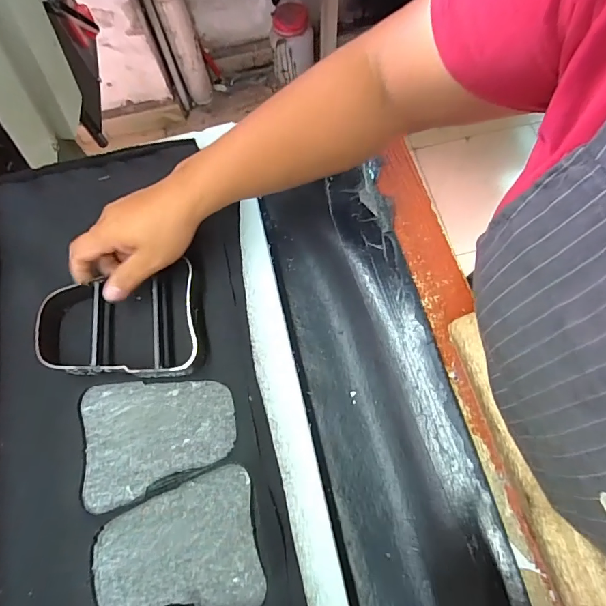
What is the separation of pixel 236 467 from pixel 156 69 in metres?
1.734

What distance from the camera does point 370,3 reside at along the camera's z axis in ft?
6.063

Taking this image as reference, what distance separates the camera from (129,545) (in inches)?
14.26

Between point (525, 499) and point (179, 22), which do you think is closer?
point (525, 499)

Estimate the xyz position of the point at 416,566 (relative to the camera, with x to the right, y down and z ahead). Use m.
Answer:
(0.098, 0.227, 0.367)

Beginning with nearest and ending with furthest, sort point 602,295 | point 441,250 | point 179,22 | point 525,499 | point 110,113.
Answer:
point 602,295 → point 525,499 → point 441,250 → point 179,22 → point 110,113

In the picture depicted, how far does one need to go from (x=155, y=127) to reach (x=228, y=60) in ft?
1.464

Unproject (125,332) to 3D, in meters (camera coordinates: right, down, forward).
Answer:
(-0.181, 0.030, 0.435)

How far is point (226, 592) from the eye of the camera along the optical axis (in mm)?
346

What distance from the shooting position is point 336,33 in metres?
1.687

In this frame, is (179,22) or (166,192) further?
(179,22)

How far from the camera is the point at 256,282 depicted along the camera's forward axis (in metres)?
0.438

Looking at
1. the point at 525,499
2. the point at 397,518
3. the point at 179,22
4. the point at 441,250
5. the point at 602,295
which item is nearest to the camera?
the point at 602,295

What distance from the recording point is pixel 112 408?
40.2 centimetres

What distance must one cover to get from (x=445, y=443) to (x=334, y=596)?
0.156 meters

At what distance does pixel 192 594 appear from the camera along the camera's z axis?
13.62 inches

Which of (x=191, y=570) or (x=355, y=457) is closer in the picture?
(x=191, y=570)

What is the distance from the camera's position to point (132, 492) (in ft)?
1.230

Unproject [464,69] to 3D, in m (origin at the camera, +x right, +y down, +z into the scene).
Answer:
(0.100, -0.144, 0.263)

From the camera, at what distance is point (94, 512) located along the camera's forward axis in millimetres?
371

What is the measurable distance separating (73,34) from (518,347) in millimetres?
813

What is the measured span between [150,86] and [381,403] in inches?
69.29

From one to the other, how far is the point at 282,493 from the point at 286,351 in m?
0.127
